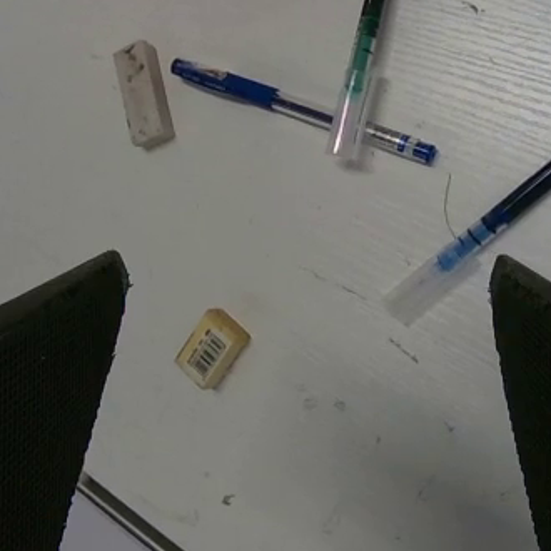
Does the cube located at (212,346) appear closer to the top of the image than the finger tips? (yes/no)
no

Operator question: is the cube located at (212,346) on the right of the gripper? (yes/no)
no

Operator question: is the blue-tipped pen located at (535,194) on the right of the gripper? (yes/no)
yes

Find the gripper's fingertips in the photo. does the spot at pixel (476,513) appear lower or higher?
lower

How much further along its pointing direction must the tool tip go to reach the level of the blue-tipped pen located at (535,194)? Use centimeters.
8.8 centimeters

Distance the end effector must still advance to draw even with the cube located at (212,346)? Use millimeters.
59 millimeters

